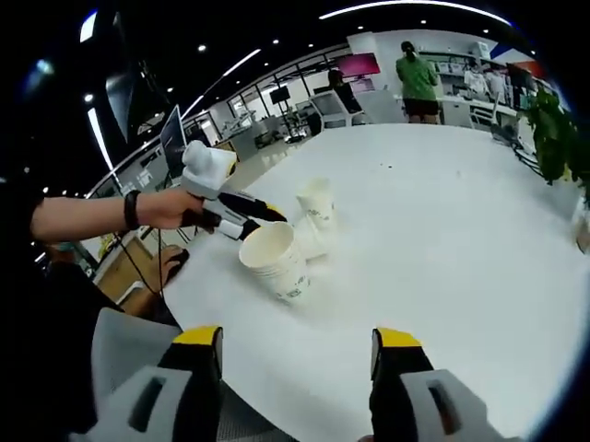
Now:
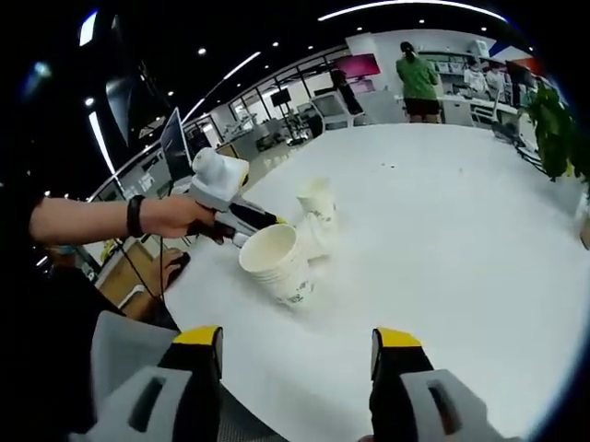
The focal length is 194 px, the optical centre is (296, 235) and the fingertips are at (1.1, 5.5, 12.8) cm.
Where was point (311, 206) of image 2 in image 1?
[309, 205]
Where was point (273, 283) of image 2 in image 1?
[272, 278]
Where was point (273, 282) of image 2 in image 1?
[272, 277]
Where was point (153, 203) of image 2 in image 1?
[149, 197]
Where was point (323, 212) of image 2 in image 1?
[321, 211]
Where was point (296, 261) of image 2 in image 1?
[294, 257]
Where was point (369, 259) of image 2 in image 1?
[366, 258]
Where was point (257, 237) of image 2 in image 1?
[257, 234]
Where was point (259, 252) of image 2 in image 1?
[259, 249]
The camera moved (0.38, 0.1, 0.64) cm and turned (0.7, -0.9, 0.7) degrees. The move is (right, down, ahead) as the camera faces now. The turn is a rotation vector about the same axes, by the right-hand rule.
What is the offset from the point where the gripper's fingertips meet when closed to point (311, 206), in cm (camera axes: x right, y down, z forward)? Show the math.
Match in image 1: (309, 205)
Lens distortion: small
Without the rotation = (309, 205) rotated by (-0.7, 0.9, -0.7) degrees = (312, 207)
Parallax in x = 312 − 311 = 1 px, too small to triangulate
Depth ≈ 33.7 cm
Right of the camera = (x − centre x) × depth / focal length = (311 − 296) × 33.7 / 194 = 2.6 cm
Down from the camera = (y − centre y) × depth / focal length = (206 − 235) × 33.7 / 194 = -5.0 cm
Offset = (right, down, depth) − fingertips = (2.6, -5.0, 33.7) − (1.1, 5.5, 12.8) = (1.5, -10.5, 20.9) cm
Between the fingers? no
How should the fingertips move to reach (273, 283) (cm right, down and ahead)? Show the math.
Match in image 1: (272, 278)
Lens distortion: small
Without the rotation = (272, 278) rotated by (-0.7, 0.9, -0.7) degrees = (276, 281)
Parallax in x = 276 − 273 = 3 px, too small to triangulate
Depth ≈ 21.6 cm
Right of the camera ≈ -2.6 cm
Down from the camera ≈ 5.5 cm
Offset = (right, down, depth) − fingertips = (-2.6, 5.5, 21.6) − (1.1, 5.5, 12.8) = (-3.7, 0.0, 8.8) cm
Between the fingers? no
